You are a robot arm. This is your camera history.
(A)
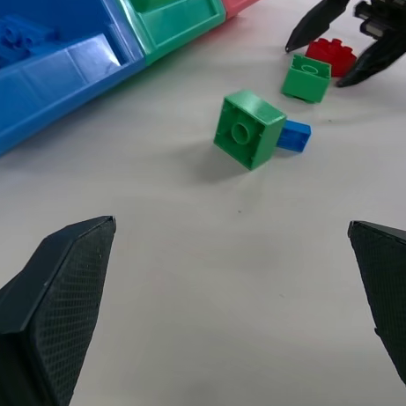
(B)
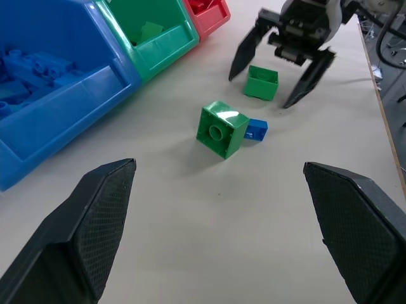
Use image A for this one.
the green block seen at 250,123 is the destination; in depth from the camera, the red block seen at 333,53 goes closer
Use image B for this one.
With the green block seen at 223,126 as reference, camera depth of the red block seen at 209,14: farther.
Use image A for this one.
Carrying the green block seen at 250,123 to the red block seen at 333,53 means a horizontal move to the right in the frame.
